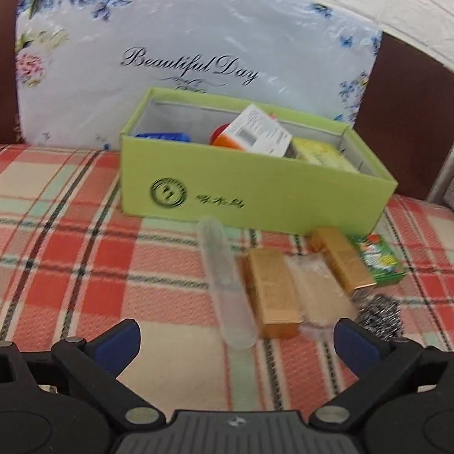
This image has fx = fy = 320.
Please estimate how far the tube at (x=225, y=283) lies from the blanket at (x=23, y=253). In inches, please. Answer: Approx. 7in
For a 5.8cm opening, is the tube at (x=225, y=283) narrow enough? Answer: Yes
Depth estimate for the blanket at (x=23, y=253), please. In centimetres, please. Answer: Approx. 25cm
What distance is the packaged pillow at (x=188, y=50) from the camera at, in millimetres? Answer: Approx. 347mm
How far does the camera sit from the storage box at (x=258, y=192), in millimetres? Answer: Approx. 309mm
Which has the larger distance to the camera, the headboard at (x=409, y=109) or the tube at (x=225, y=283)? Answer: The headboard
